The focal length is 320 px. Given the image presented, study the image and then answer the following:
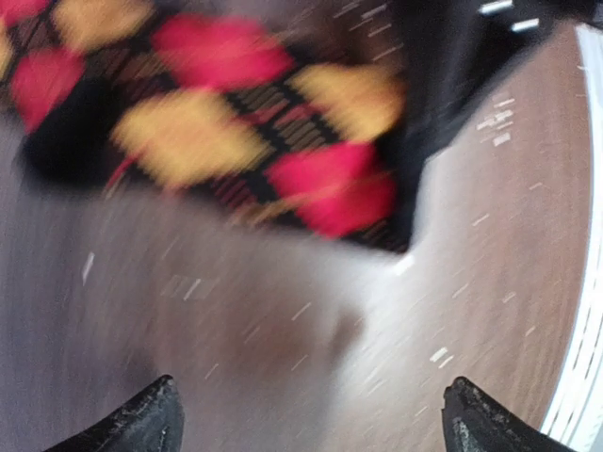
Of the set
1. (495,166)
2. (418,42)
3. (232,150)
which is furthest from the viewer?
(495,166)

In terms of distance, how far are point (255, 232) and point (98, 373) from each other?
94 millimetres

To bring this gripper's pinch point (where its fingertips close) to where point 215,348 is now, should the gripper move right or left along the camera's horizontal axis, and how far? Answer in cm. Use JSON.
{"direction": "left", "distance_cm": 3.9}

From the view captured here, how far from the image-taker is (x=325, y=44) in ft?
0.401

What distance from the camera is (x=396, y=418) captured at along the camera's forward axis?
0.136 metres

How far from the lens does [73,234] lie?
0.104 m

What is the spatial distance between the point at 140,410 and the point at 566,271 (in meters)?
0.232

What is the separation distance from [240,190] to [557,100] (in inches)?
8.21

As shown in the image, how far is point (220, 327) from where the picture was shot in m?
0.118

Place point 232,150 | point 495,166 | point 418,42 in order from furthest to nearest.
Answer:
point 495,166 > point 232,150 > point 418,42

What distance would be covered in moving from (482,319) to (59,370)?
0.678 feet

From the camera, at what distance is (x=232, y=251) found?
4.65 inches

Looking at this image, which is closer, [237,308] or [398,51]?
[398,51]

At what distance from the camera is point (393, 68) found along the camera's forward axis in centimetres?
12.8

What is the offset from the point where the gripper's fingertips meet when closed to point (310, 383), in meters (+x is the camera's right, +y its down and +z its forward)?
(-0.001, 0.011, 0.033)

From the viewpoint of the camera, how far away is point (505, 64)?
93mm

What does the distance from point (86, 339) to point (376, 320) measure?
4.95 inches

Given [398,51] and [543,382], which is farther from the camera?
[543,382]

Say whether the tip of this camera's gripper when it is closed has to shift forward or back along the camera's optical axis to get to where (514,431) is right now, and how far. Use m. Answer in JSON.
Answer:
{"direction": "back", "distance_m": 0.037}

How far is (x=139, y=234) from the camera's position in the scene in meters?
0.110

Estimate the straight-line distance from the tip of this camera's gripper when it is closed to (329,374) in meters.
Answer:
0.036

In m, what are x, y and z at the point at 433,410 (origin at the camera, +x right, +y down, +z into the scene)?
(0.065, 0.091, 0.141)

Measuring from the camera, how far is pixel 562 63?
0.157m

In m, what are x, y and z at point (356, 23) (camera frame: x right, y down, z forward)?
(0.022, -0.099, 0.125)

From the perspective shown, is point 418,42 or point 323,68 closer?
point 418,42

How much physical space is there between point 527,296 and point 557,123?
113 mm

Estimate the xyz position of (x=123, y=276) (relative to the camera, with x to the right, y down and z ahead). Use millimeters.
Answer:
(-73, 16, 109)
